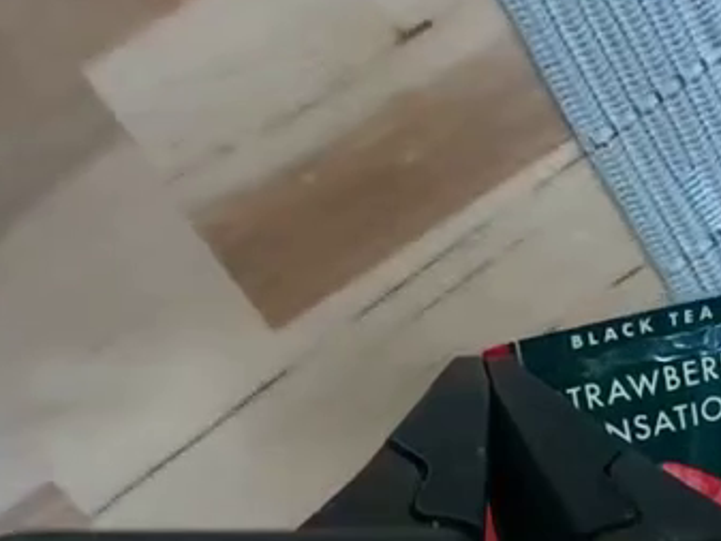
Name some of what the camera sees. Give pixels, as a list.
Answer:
- red strawberry tea packet (704, 415)

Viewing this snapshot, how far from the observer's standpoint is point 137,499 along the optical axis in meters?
0.098

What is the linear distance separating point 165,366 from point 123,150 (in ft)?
0.092

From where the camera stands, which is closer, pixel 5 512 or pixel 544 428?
pixel 544 428

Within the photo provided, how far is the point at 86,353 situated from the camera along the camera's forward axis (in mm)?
93

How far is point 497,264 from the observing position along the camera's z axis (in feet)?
0.296

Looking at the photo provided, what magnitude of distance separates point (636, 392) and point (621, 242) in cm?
2.2

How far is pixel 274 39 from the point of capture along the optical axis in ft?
0.275

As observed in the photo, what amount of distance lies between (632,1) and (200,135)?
0.055 meters

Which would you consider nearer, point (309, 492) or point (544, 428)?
point (544, 428)

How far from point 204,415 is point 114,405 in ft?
0.038

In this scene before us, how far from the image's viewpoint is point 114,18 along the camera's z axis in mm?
84

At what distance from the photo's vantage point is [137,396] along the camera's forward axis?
0.095 meters

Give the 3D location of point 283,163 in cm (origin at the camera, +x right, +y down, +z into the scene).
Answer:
(-0.9, -1.3, 8.7)

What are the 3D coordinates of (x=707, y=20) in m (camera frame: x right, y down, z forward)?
(0.043, -0.031, 0.082)

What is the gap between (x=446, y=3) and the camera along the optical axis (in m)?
0.083

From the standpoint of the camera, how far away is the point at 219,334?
93 millimetres
